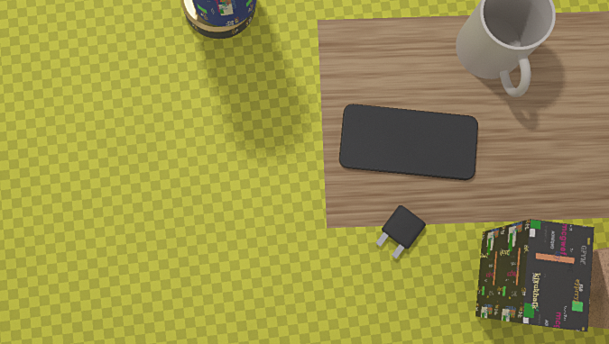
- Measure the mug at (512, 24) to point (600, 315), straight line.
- Best guess: 34.2 centimetres.
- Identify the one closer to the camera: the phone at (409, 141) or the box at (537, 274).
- That would be the box.
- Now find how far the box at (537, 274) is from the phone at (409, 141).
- About 23.9 centimetres, straight-line.
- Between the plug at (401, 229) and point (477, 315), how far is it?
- They're about 12.5 centimetres apart.
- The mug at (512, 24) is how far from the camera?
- I'd estimate 91.0 centimetres.
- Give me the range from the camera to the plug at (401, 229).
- Around 86.2 centimetres.
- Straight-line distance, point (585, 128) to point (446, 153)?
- Looks like 16.7 centimetres.
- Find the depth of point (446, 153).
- Looks like 88.5 centimetres.
